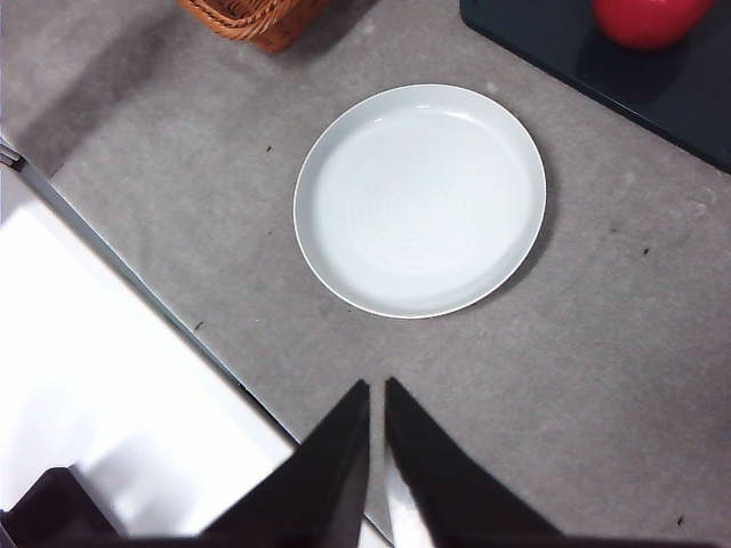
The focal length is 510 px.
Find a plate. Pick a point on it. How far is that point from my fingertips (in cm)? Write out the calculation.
Where the fingertips would meet: pixel (378, 396), depth ~ 12.3 cm
Plate: pixel (419, 193), depth ~ 39.5 cm
Forward = object depth - fingertip depth = 39.5 - 12.3 = 27.2 cm
Right of the fingertips ~ 3.4 cm
Down from the fingertips ~ -9.0 cm
Straight-line distance = sqrt(forward**2 + right**2 + down**2) = sqrt(27.2**2 + 3.4**2 + (-9.0)**2) = 28.9 cm
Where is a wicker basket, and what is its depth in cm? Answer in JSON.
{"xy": [270, 23], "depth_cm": 40.1}
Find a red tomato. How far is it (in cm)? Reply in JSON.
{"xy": [637, 23], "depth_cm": 35.0}
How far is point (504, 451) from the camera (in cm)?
33.5
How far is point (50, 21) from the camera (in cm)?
54.9
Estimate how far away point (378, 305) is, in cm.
37.2
